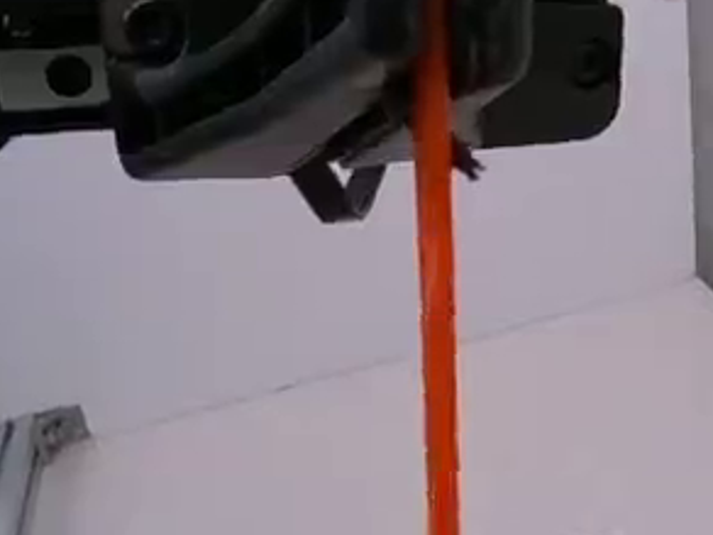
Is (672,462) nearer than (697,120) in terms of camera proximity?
Yes

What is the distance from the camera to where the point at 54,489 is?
0.845 m

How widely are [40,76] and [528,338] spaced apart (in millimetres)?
814

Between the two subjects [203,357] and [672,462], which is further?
[203,357]

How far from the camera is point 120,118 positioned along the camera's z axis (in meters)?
0.116

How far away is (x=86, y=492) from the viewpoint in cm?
83.4

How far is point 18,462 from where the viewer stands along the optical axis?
832 millimetres

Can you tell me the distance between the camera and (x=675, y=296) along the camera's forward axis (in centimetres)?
93.5

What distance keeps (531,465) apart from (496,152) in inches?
11.05

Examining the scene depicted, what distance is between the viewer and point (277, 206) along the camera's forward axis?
845 millimetres

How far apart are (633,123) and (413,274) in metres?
0.249

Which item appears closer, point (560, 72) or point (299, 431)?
point (560, 72)

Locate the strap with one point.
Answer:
[433,360]

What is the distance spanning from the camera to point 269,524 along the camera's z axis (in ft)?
2.482

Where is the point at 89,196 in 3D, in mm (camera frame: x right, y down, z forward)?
(-218, -59, 814)

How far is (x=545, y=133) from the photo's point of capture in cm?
13.7

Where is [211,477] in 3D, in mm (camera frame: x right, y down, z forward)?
(-119, 175, 819)

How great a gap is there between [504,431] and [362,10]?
0.771 m
